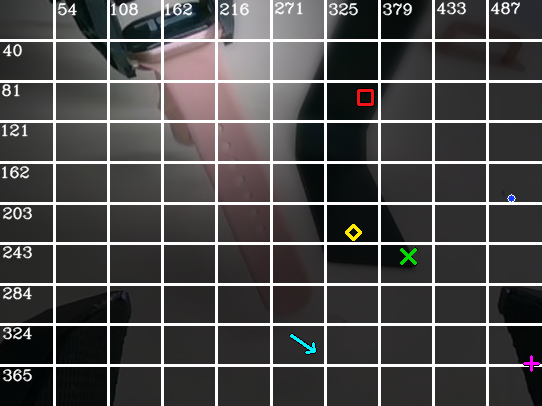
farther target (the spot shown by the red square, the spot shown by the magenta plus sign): The spot shown by the red square.
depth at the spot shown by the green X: 31.2 centimeters.
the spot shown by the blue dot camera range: 40.8 centimeters.
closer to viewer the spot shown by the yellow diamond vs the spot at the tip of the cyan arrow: The spot at the tip of the cyan arrow.
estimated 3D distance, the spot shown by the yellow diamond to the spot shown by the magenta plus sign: 22.1 centimeters.
